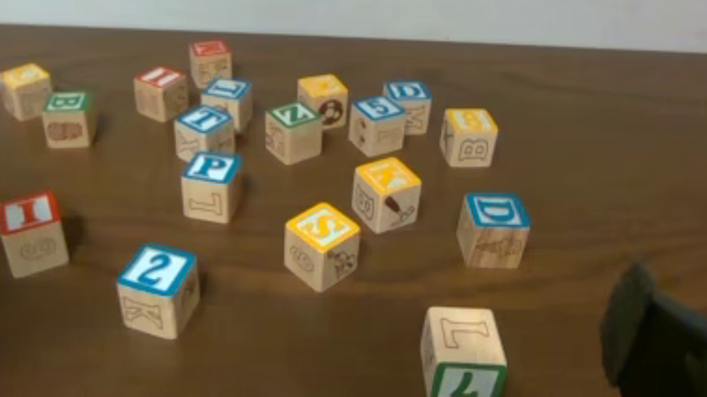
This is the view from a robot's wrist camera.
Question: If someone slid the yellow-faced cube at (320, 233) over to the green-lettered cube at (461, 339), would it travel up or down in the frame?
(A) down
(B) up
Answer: (A)

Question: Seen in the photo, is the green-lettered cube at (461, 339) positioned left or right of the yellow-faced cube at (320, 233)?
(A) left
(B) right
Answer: (B)

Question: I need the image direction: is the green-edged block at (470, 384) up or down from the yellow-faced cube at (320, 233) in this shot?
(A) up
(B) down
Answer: (B)

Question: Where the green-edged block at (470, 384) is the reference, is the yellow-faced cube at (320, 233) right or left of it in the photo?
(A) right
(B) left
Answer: (B)

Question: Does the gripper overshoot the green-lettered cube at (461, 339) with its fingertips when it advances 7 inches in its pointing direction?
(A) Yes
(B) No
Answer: (A)

